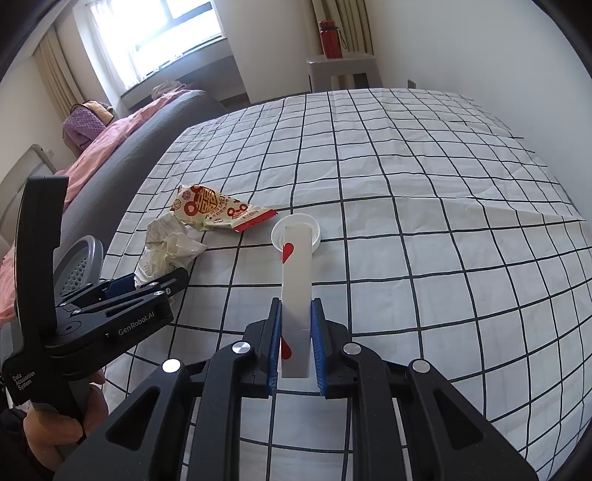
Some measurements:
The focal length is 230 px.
> Work out how far the spot at (191, 91) is from the camera's viewpoint. Use centimeters.
85.7 centimetres
> Work out how far the spot at (266, 308) is from the camera's viewpoint. Use centimeters.
16.1 centimetres
> Work out how far the spot at (467, 286) is from the camera's viewpoint. Use centimeters.
13.1 centimetres
> Work out how far the spot at (261, 339) is from the camera's viewpoint. Use centimeters.
8.4 centimetres
